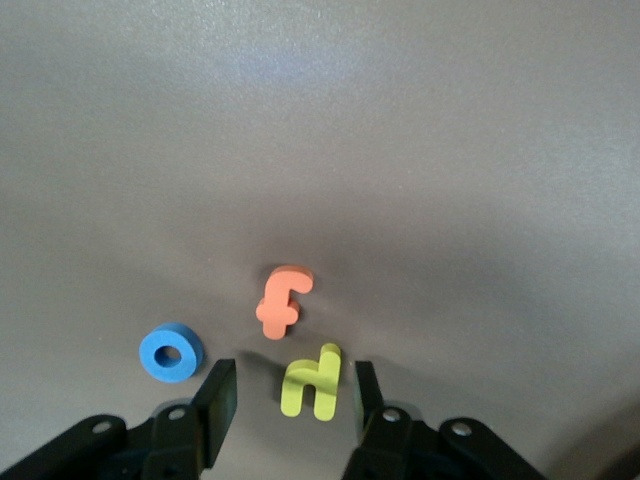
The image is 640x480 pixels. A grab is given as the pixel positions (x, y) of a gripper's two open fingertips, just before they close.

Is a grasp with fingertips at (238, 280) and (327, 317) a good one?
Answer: Yes

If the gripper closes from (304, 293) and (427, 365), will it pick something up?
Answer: No

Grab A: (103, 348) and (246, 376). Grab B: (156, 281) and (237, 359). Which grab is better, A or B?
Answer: A

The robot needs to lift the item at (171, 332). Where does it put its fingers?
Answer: [[129, 316], [218, 381]]

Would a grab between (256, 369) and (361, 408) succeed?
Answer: Yes

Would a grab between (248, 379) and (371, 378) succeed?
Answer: Yes

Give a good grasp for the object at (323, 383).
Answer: [[260, 367], [365, 386]]

